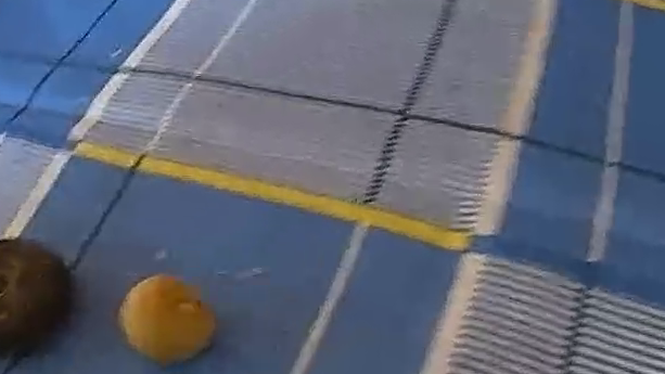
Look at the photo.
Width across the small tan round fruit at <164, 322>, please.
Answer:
26 mm.
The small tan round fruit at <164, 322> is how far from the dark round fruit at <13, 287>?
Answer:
58 mm.
